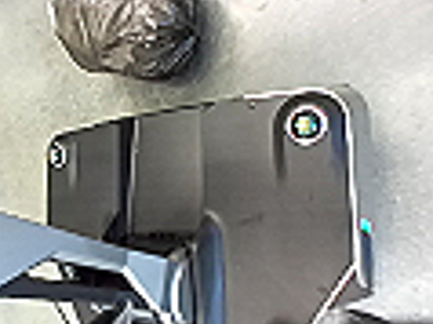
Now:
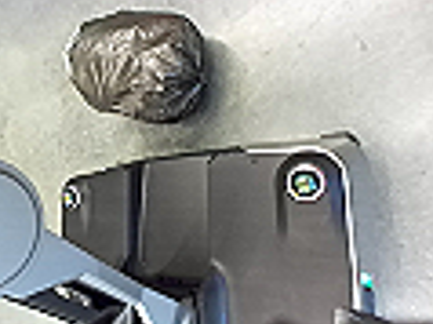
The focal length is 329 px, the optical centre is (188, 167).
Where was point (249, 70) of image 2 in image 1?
[244, 26]
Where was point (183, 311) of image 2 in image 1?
[175, 263]
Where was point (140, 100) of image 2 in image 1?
[129, 53]
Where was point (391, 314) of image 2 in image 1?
[381, 271]
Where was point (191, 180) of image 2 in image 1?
[183, 132]
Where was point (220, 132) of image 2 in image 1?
[212, 92]
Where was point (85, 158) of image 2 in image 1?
[71, 123]
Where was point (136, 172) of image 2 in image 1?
[125, 128]
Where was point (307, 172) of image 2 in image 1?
[308, 114]
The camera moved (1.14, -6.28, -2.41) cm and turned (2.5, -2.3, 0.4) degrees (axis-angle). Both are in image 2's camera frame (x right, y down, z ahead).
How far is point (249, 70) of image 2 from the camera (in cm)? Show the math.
Same point in image 1: (244, 26)
Lens distortion: small
Corrected for the turn = (244, 26) rotated by (-2.5, 2.3, -0.4) degrees = (256, 41)
Disparity in y = 41 - 70 = -29 px
Pixels from centre = 41 - 167 = -126 px
Depth = (focal length * move down - pixels from centre * move ahead) / disparity = (329 * (-6.28) - (-126) * (-2.41)) / (-29) = (-2066.12 - 303.66) / (-29) = -2369.78 / (-29) = 81.7 cm
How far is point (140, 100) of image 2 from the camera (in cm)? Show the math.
Same point in image 1: (129, 53)
Lens distortion: small
Corrected for the turn = (129, 53) rotated by (-2.5, 2.3, -0.4) degrees = (143, 70)
Disparity in y = 70 - 100 = -30 px
Pixels from centre = 70 - 167 = -97 px
Depth = (focal length * move down - pixels from centre * move ahead) / disparity = (329 * (-6.28) - (-97) * (-2.41)) / (-30) = (-2066.12 - 233.77) / (-30) = -2299.89 / (-30) = 76.7 cm
